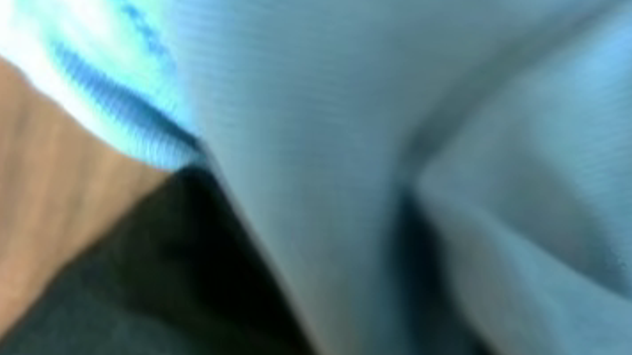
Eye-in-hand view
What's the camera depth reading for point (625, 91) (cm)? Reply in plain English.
Depth: 6.2 centimetres.

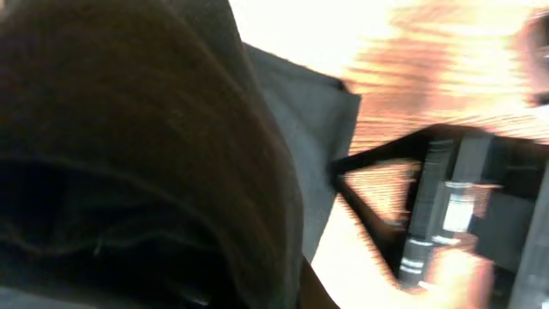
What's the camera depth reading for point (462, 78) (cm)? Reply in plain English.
Depth: 23.5 centimetres.

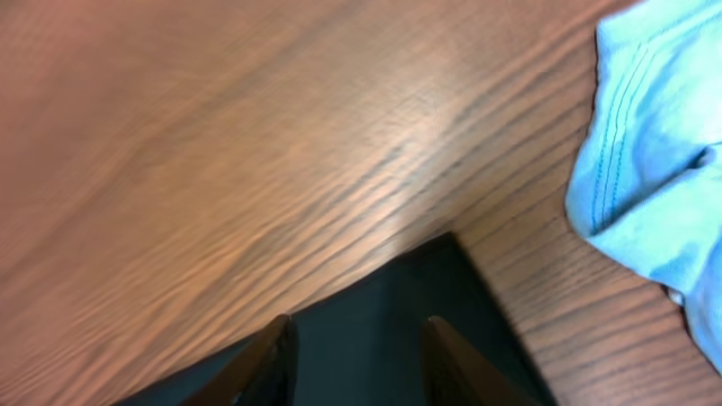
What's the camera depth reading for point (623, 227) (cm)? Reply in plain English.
Depth: 15.8 centimetres.

